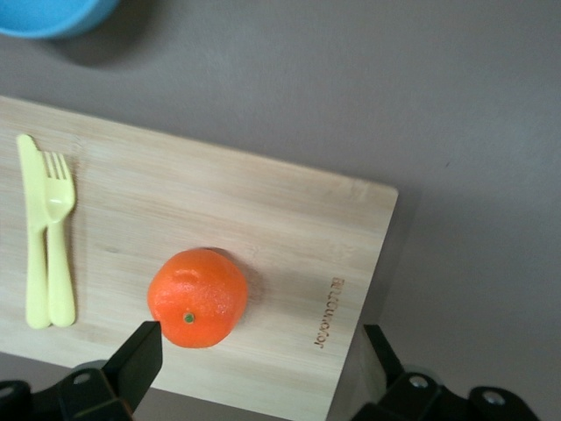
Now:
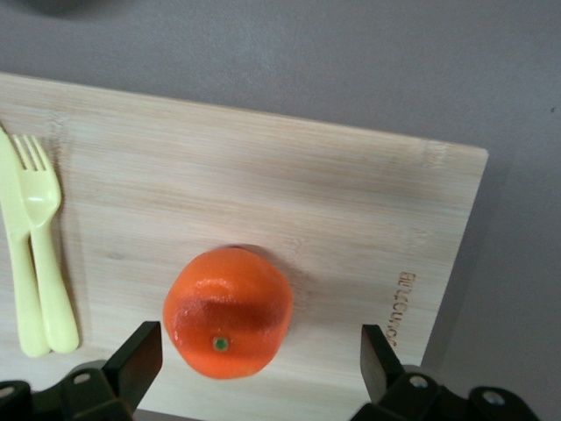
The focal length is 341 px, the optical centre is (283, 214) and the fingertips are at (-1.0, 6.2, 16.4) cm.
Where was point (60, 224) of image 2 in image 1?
[71, 221]
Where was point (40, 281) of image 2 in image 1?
[50, 266]
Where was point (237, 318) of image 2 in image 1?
[203, 300]
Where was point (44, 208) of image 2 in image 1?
[60, 208]
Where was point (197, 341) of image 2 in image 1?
[171, 315]
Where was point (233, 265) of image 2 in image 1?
[204, 261]
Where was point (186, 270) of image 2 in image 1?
[167, 263]
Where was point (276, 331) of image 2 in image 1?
[232, 314]
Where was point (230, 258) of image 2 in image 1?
[202, 256]
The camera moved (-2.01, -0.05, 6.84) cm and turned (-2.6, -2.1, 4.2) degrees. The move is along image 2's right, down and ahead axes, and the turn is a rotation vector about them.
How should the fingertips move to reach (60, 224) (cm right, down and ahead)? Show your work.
Same point in image 1: (71, 221)
Lens distortion: small
Corrected for the turn = (71, 221) rotated by (2.6, 2.1, -4.2) degrees = (89, 220)
Shift in x = 89 - 60 = 29 px
Pixels from centre = 89 - 283 = -194 px
Depth = (focal length * move right - pixels from centre * move ahead) / shift = (341 * (-2.01) - (-194) * 6.84) / 29 = (-685.41 - (-1326.96)) / 29 = 641.55 / 29 = 22.1 cm
Right of the camera ≈ -14.6 cm
Down from the camera ≈ 0.7 cm
Offset = (right, down, depth) - fingertips = (-14.6, 0.7, 22.1) - (-1.0, 6.2, 16.4) = (-13.6, -5.5, 5.7) cm
Would closing now pinch that exact spot? no
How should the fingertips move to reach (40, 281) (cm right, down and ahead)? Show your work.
Same point in image 1: (50, 266)
Lens distortion: small
Corrected for the turn = (50, 266) rotated by (2.6, 2.1, -4.2) degrees = (73, 265)
Shift in x = 73 - 40 = 33 px
Pixels from centre = 73 - 283 = -210 px
Depth = (focal length * move right - pixels from centre * move ahead) / shift = (341 * (-2.01) - (-210) * 6.84) / 33 = (-685.41 - (-1436.4)) / 33 = 750.99 / 33 = 22.8 cm
Right of the camera ≈ -16.4 cm
Down from the camera ≈ 4.6 cm
Offset = (right, down, depth) - fingertips = (-16.4, 4.6, 22.8) - (-1.0, 6.2, 16.4) = (-15.4, -1.6, 6.4) cm
Would closing now pinch that exact spot? no
